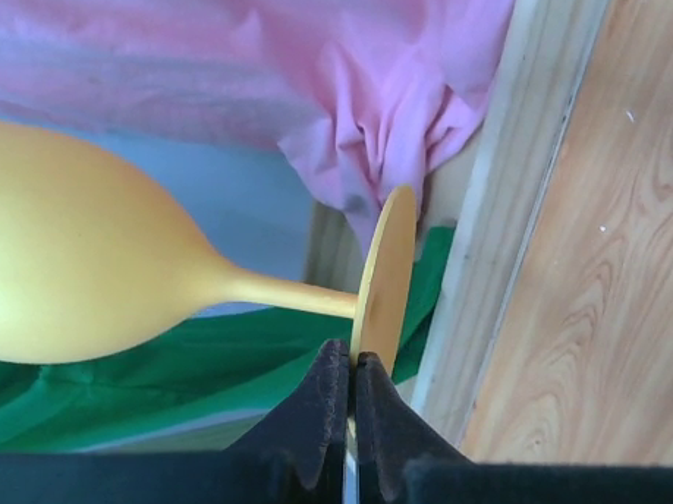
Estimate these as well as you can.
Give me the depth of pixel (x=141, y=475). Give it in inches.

1.3 in

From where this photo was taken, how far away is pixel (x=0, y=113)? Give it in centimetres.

43.6 cm

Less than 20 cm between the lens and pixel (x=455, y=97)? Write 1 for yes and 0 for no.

0

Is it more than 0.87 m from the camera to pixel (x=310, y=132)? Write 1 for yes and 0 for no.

0

